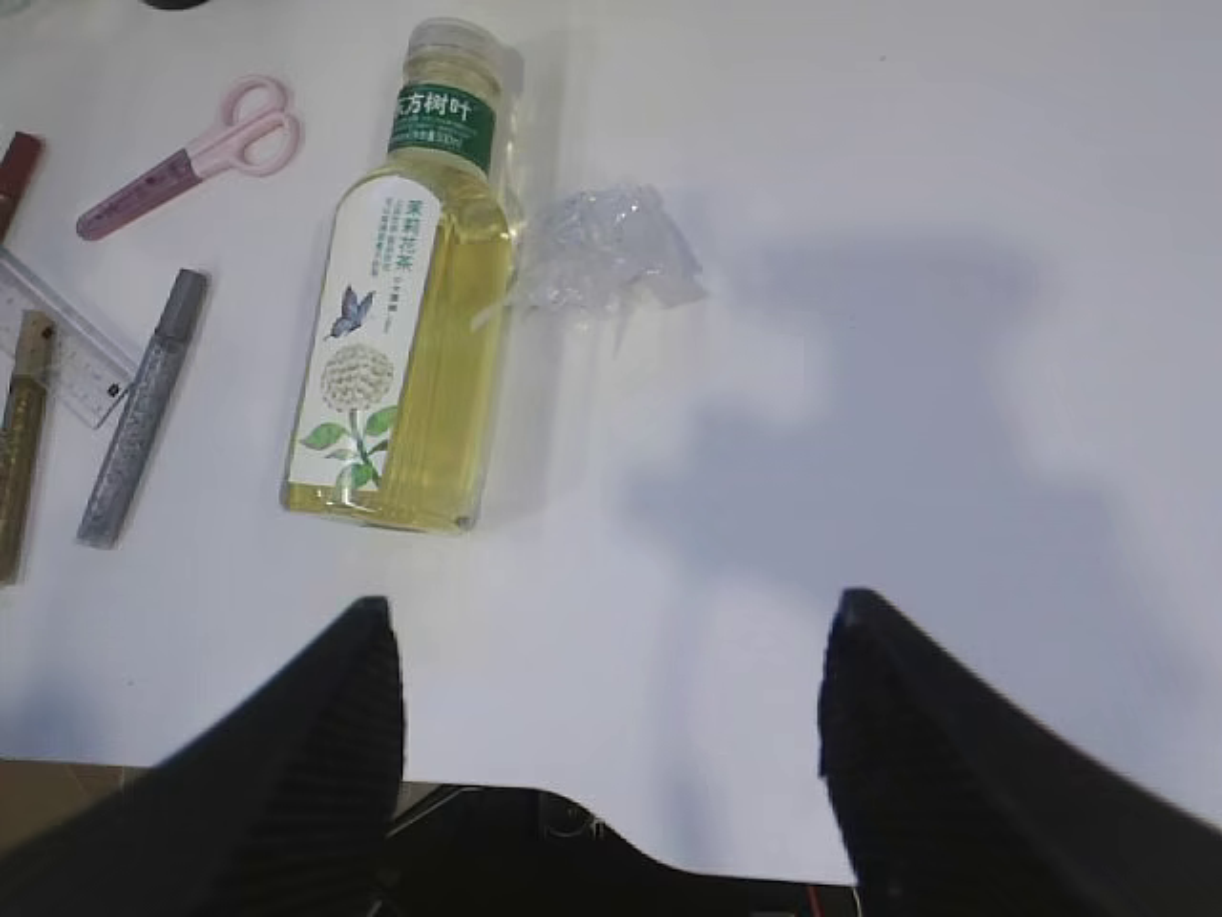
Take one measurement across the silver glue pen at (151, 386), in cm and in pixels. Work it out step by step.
Physical size ≈ 12.9 cm
Edges: (95, 546), (192, 273)
Size in the image = sqrt((192 - 95)^2 + (546 - 273)^2) = 290 px
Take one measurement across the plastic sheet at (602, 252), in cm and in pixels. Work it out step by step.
Physical size ≈ 6.6 cm
Edges: (518, 265), (684, 240)
Size in the image = sqrt((684 - 518)^2 + (265 - 240)^2) = 168 px
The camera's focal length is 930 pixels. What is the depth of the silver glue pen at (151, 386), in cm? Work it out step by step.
Depth = focal length * physical size / size in the image = 930 * 12.9 / 290 = 41.4 cm
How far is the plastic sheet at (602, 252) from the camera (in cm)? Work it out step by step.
Depth = focal length * physical size / size in the image = 930 * 6.6 / 168 = 36.5 cm
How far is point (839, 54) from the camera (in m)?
0.378
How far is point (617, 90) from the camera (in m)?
0.403
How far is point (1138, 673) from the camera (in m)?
0.302
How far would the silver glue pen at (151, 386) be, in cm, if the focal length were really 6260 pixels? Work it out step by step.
Depth = focal length * physical size / size in the image = 6260 * 12.9 / 290 = 278.5 cm
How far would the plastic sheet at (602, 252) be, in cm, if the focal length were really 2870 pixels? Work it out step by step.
Depth = focal length * physical size / size in the image = 2870 * 6.6 / 168 = 112.8 cm
